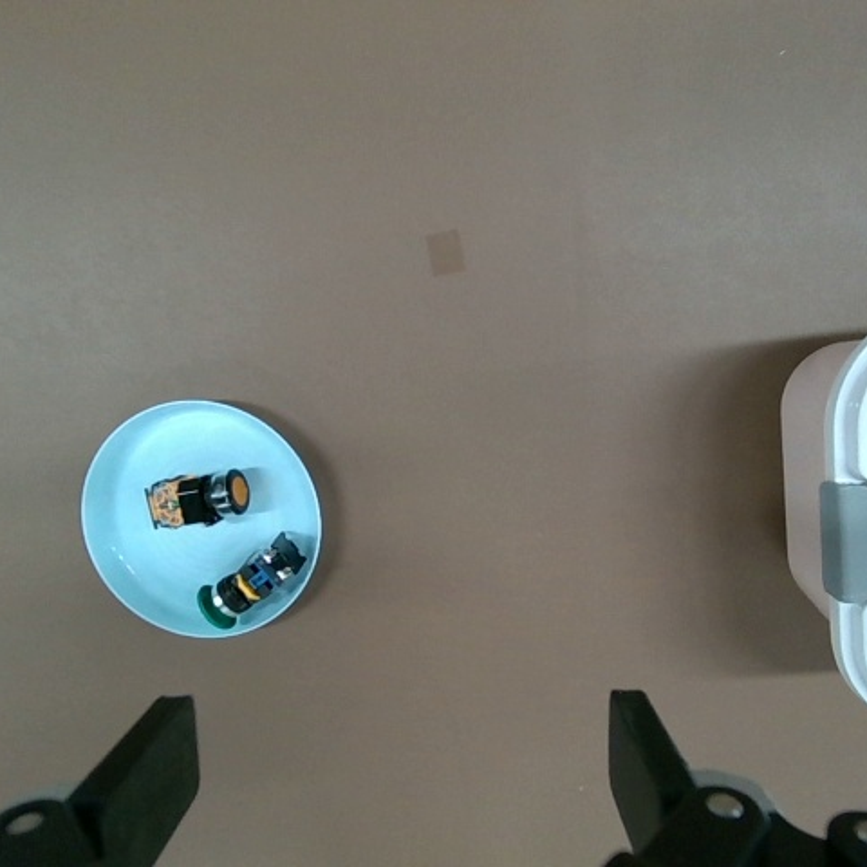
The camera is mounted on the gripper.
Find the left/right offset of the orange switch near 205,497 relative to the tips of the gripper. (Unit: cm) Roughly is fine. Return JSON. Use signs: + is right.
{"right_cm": -17}
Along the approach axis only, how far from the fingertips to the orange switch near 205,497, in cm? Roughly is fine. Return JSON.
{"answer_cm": 34}
